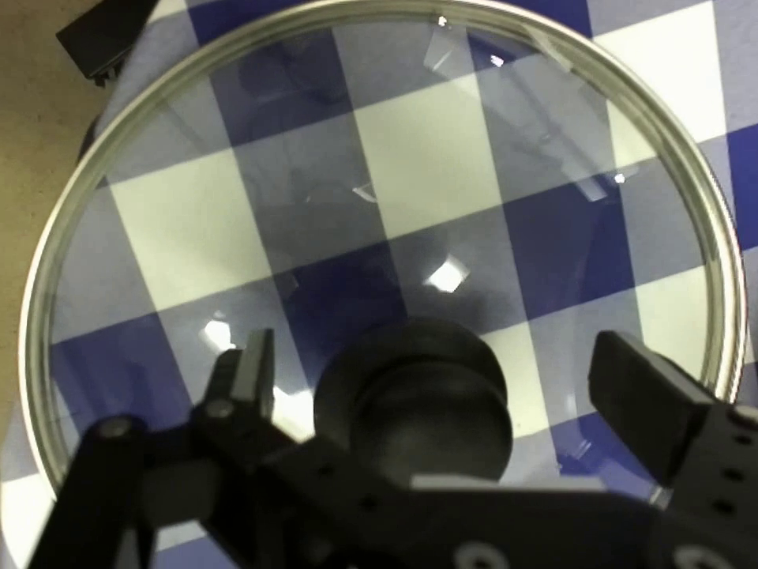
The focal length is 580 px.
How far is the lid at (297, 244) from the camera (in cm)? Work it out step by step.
Real size: about 22.7 cm
Edge pixels: (42, 240), (737, 251)
Size in pixels = sqrt((737 - 42)^2 + (251 - 240)^2) = 695 px
Distance from the camera = focal length * real size / size in pixels = 580 * 22.7 / 695 = 18.9 cm
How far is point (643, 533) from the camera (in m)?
0.088
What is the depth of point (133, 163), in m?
0.184
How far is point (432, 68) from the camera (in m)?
0.183
